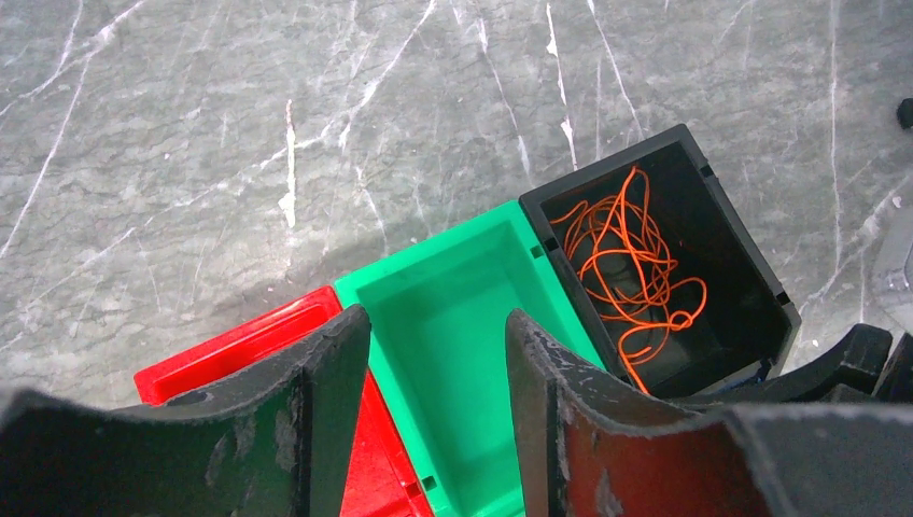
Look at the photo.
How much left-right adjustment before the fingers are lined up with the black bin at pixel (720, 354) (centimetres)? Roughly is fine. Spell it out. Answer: Right twenty centimetres.
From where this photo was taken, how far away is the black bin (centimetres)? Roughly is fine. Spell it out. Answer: Thirty-four centimetres.
